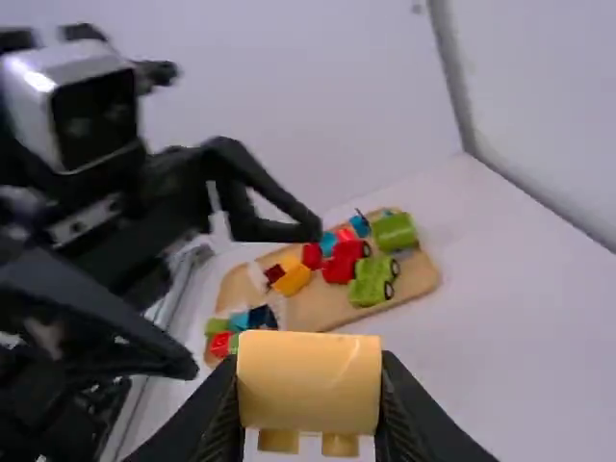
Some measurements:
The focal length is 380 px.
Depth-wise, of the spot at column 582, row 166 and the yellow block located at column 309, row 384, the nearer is the yellow block located at column 309, row 384.
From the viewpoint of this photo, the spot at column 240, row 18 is 684 mm away.
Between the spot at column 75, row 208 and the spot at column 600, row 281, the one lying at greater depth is the spot at column 600, row 281.
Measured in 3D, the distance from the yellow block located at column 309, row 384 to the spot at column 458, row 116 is 841 mm.
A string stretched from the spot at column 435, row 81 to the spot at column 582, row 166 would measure 365 mm.
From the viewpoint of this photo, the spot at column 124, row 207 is 197 mm away.
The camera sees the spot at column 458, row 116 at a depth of 802 mm.
